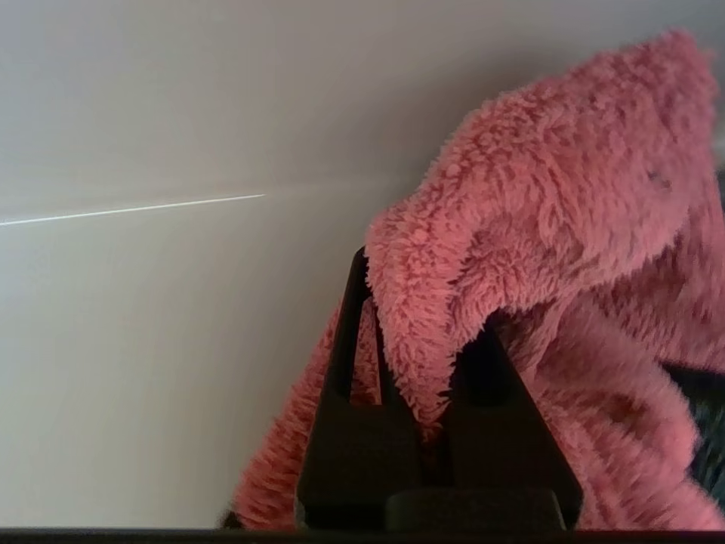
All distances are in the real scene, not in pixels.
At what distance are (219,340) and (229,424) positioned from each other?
28 millimetres

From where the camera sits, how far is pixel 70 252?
17.6 cm

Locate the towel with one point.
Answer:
(554, 226)

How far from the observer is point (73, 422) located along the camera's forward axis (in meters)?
0.16

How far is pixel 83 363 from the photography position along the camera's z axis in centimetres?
16.2

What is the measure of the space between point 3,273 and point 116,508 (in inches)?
3.66

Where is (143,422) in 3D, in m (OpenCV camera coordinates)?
(-0.071, 0.049, 0.156)

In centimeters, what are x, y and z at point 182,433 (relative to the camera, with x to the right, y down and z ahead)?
(-5.8, 5.2, 15.6)

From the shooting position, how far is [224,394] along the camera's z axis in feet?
0.53

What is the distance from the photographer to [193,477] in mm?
153

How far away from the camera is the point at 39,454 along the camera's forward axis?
0.15m

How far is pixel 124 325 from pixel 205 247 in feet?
0.12

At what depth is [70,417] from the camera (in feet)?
0.51

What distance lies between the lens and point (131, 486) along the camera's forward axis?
15.0 centimetres

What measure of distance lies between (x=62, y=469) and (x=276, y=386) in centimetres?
7.1
